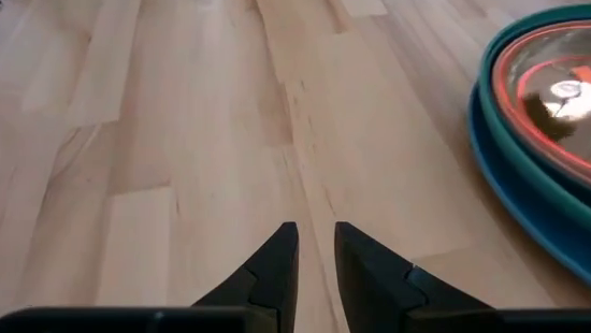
What's the camera depth reading for the large blue plate @ (548, 232), in metres? Use a full sentence. The camera sees the large blue plate @ (548, 232) at a depth of 0.196 m.
Say how far the spot at (552, 13) is from the large blue plate @ (548, 232). In metres, please. Use a full sentence. The spot at (552, 13) and the large blue plate @ (548, 232) are 0.195 m apart.
The spot at (38, 42) — depth, in metres? Use a full sentence. The scene depth at the spot at (38, 42) is 0.374 m.
